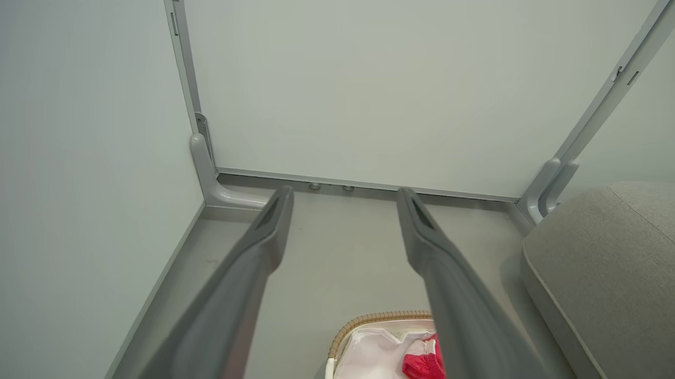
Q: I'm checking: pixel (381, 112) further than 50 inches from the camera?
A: No
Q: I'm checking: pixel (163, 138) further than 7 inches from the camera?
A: Yes
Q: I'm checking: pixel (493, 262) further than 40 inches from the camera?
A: No
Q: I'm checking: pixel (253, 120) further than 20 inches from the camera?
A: Yes
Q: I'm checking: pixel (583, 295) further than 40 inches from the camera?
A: No
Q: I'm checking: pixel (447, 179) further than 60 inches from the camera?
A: No
